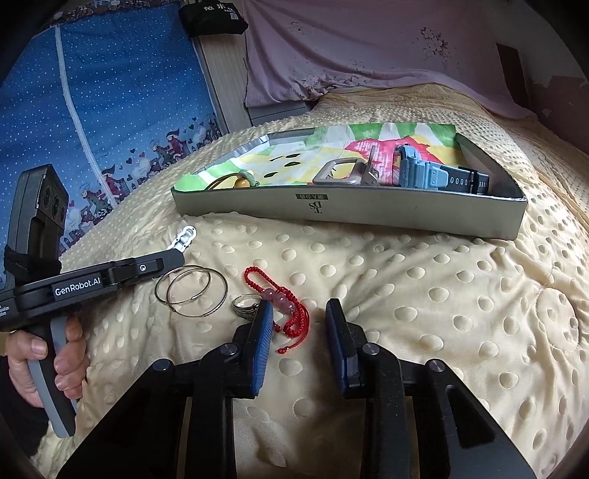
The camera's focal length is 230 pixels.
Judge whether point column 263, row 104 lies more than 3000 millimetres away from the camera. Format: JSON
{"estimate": false}
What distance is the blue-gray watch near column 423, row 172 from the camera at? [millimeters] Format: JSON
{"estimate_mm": 139}
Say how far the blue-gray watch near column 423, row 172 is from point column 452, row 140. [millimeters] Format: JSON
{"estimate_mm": 220}
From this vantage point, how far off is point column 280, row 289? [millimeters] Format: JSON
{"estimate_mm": 137}
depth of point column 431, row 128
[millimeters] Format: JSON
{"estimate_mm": 270}
